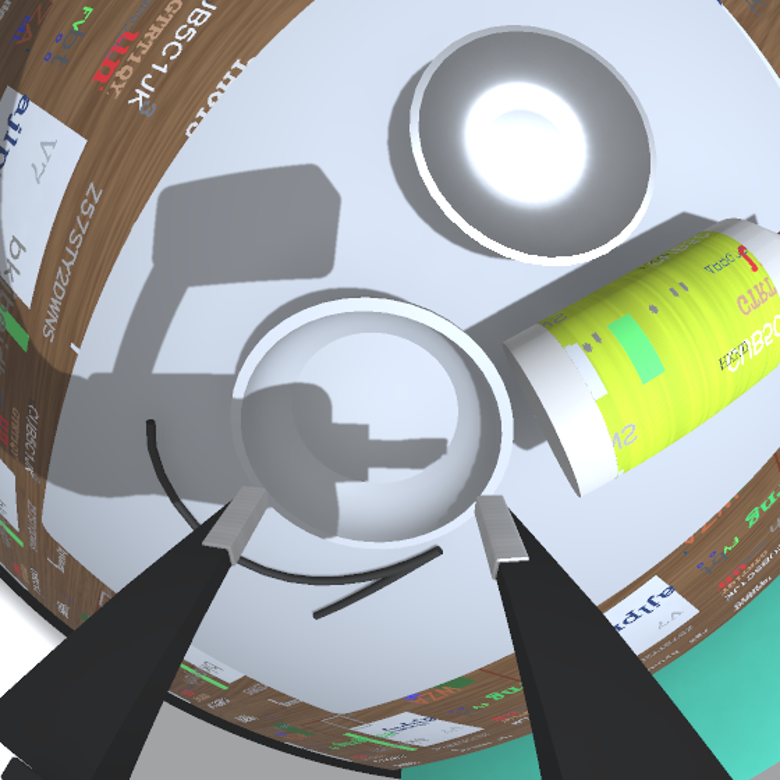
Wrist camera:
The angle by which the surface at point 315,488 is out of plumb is 37°.
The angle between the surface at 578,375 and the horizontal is 45°.
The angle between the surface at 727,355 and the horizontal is 8°.
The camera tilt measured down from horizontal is 68°.
